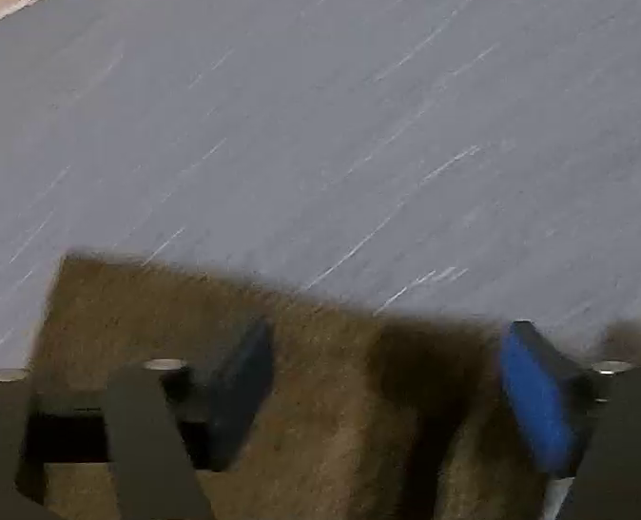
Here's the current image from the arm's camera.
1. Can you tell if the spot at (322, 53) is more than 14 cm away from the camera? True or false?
true
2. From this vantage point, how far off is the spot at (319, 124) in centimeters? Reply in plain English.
About 32.2 cm.
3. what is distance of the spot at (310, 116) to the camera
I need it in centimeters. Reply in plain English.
The camera is 33.0 cm from the spot at (310, 116).
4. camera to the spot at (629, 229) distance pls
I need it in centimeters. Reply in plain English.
Estimated at 20.0 cm.
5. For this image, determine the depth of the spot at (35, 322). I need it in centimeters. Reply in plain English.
I'd say 42.9 cm.
